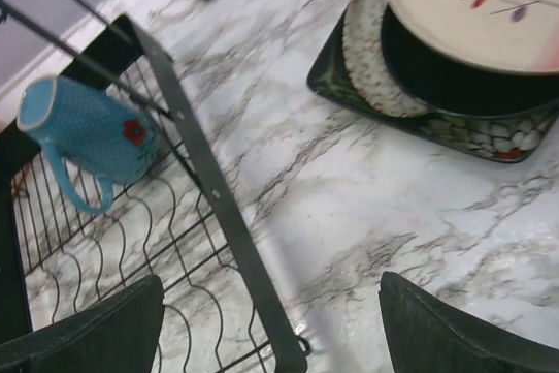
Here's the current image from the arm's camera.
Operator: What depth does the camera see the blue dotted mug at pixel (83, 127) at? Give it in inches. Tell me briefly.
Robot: Measured from the camera, the blue dotted mug at pixel (83, 127) is 13.8 in away.
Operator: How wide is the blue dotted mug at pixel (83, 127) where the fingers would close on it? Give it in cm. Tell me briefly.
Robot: The width of the blue dotted mug at pixel (83, 127) is 8.4 cm.
